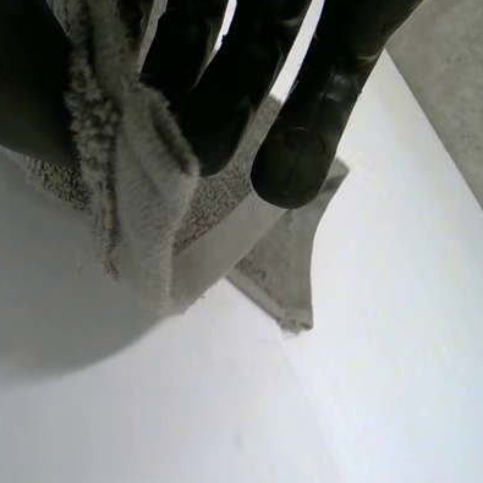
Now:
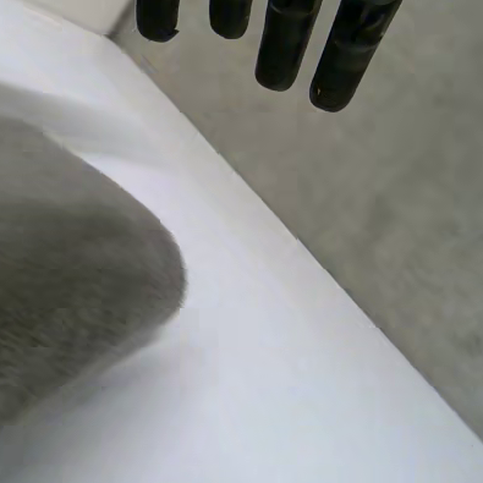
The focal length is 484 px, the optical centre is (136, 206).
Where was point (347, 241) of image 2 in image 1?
[473, 5]
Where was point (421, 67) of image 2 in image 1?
out of view
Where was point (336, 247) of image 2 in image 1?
[459, 13]
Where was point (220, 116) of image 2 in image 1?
out of view
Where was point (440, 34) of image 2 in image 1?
out of view
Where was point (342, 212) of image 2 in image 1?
out of view
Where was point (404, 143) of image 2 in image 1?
out of view
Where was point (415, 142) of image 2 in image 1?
out of view
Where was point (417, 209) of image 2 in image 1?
out of view
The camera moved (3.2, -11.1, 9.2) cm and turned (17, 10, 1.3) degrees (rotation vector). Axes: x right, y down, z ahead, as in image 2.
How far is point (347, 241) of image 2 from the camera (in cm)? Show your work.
Match in image 1: (473, 5)
Lens distortion: too large to triangulate
Depth ≈ 63.2 cm
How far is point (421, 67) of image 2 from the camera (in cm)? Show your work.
Match in image 1: out of view, so can't triangulate
Depth ≈ 59.7 cm
